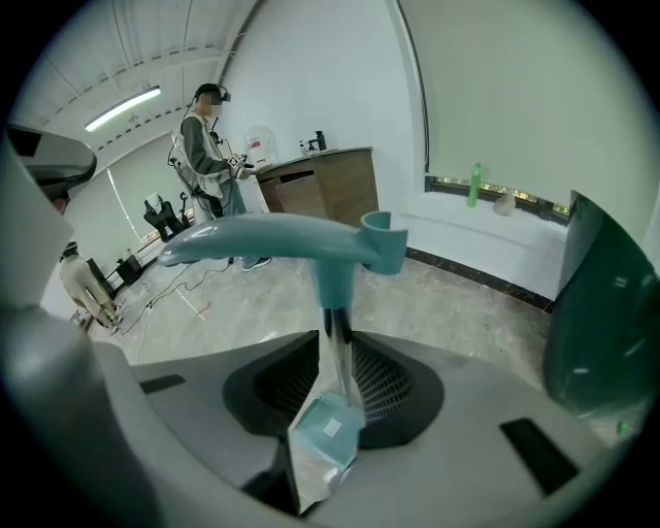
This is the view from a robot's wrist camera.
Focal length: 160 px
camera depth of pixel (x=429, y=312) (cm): 73.1
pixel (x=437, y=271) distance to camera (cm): 94.5
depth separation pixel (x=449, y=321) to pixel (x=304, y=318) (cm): 21.7
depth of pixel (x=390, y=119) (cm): 65.7
